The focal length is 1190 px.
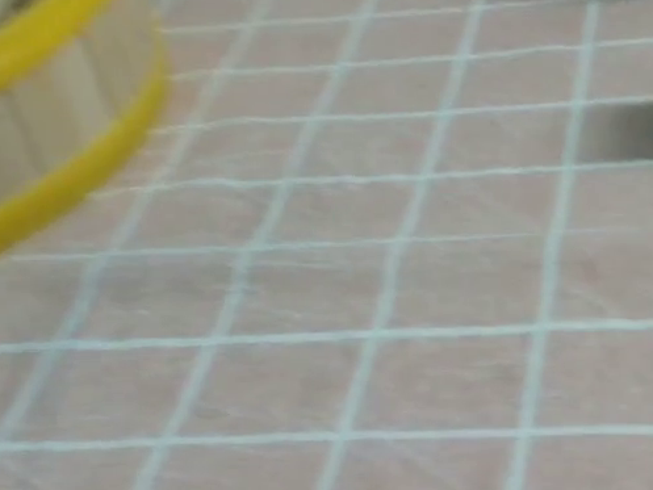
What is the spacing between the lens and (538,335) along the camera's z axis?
328mm

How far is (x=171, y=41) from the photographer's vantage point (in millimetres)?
541

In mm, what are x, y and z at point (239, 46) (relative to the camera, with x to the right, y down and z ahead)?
(-35, -83, 521)

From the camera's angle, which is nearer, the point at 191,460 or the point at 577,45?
the point at 191,460

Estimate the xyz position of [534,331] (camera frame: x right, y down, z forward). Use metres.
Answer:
(0.058, 0.024, 0.329)

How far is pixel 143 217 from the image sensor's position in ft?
1.40

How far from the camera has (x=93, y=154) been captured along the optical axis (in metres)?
0.45

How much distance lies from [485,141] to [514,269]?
0.08 meters

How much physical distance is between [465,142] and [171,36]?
180mm

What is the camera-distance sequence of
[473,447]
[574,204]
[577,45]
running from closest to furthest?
[473,447], [574,204], [577,45]

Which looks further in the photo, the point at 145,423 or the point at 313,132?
the point at 313,132

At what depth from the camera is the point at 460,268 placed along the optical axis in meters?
0.36

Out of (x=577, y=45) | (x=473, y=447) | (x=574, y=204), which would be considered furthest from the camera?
(x=577, y=45)

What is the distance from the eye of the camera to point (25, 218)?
17.01 inches

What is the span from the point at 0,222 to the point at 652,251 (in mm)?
219

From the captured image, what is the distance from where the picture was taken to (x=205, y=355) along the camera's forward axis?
1.172 feet

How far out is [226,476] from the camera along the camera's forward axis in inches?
12.38

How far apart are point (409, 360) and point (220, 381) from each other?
0.06m

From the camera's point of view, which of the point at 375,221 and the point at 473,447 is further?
the point at 375,221

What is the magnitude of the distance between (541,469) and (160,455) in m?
0.10

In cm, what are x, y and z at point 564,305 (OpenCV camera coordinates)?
(6.7, 1.7, 33.5)

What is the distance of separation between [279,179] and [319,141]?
26mm

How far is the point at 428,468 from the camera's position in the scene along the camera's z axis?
298 millimetres
